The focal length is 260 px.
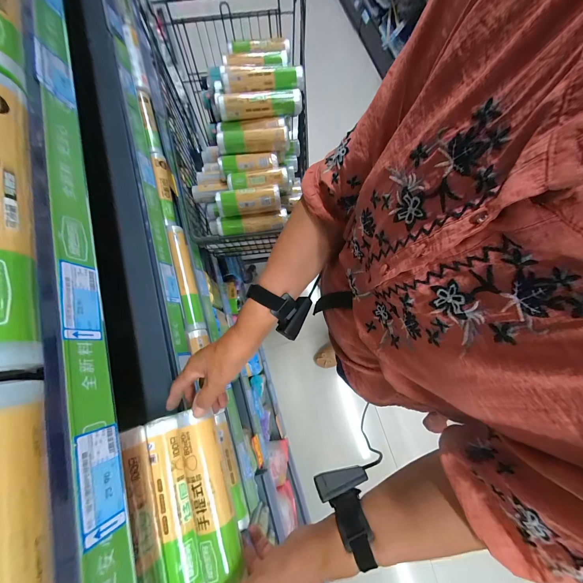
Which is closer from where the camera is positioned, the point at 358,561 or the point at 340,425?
the point at 358,561

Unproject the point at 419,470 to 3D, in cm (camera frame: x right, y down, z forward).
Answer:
(15.7, 22.0, 31.8)

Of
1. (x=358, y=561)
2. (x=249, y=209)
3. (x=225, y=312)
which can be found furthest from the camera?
(x=225, y=312)

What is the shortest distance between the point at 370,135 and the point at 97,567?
434 mm

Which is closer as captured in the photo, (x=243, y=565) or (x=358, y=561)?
(x=358, y=561)

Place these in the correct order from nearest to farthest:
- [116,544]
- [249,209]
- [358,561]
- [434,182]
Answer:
[434,182] < [116,544] < [358,561] < [249,209]

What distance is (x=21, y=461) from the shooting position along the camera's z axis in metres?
0.183

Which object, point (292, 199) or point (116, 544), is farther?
point (292, 199)

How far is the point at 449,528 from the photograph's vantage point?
0.904ft

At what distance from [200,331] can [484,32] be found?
644 millimetres

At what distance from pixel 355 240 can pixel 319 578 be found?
0.386 meters

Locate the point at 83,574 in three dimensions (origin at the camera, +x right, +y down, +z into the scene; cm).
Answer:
(-15.6, 21.2, 19.3)

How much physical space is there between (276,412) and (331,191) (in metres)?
1.016

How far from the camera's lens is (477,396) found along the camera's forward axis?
7.62 inches

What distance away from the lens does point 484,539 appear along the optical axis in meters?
0.256

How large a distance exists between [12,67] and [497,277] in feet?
1.684

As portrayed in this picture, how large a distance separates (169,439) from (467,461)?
1.218ft

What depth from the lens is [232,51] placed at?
80.7 cm

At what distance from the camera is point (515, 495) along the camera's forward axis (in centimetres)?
21.7

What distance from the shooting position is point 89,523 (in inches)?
8.19

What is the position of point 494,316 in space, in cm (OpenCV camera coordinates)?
(13.2, 1.6, 16.8)

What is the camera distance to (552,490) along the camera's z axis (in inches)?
7.63

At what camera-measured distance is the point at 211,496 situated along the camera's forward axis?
33.6 centimetres
